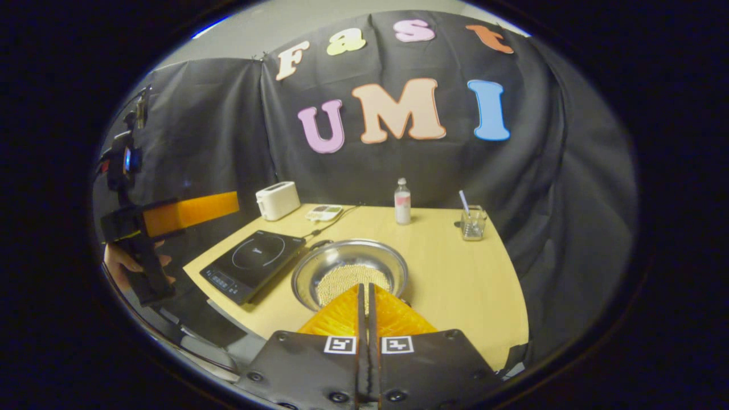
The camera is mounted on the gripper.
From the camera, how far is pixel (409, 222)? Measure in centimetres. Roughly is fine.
Roughly 70 cm from the viewpoint.

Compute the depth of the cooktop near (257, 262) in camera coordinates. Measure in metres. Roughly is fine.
0.45 m, roughly.

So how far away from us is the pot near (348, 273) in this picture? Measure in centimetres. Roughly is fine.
Roughly 47 cm from the viewpoint.

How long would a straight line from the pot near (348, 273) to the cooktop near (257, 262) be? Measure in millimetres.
roughly 276 mm

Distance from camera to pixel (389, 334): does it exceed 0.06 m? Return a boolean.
True

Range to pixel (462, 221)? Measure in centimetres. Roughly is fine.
I'd estimate 59 cm.

